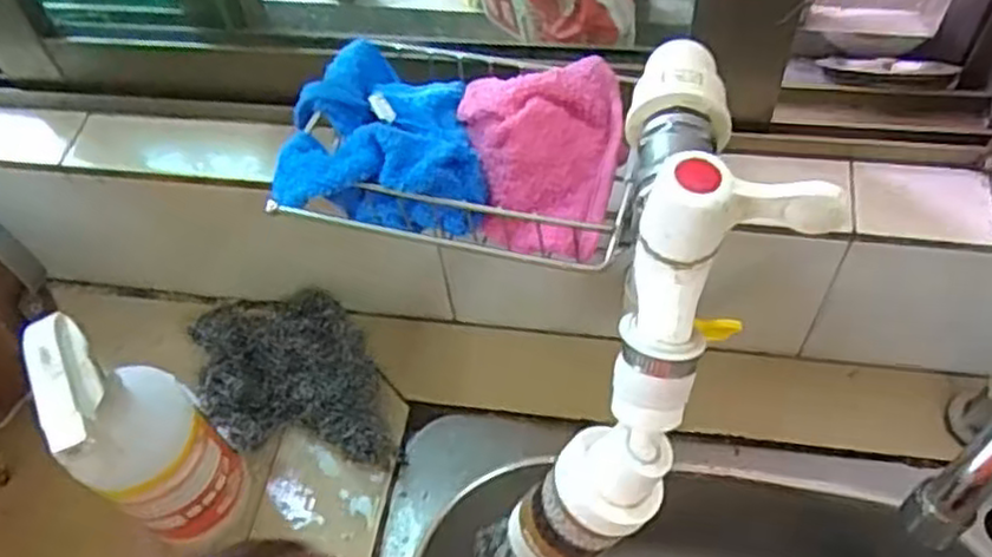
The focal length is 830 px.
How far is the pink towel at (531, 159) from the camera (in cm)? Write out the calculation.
Edge pixels: (586, 57), (584, 262)
Physical size ≈ 10.6 cm
Apparent size = sqrt((586 - 584)^2 + (262 - 57)^2) = 205 px
Distance = focal length * physical size / apparent size = 830 * 10.6 / 205 = 42.9 cm
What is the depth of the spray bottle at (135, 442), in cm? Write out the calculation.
Edge pixels: (21, 350), (244, 501)
Physical size ≈ 14.9 cm
Apparent size = sqrt((244 - 21)^2 + (501 - 350)^2) = 269 px
Distance = focal length * physical size / apparent size = 830 * 14.9 / 269 = 46.0 cm
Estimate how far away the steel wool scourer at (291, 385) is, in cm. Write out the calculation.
Edge pixels: (198, 377), (381, 377)
Physical size ≈ 12.8 cm
Apparent size = 381 - 198 = 183 px
Distance = focal length * physical size / apparent size = 830 * 12.8 / 183 = 58.1 cm
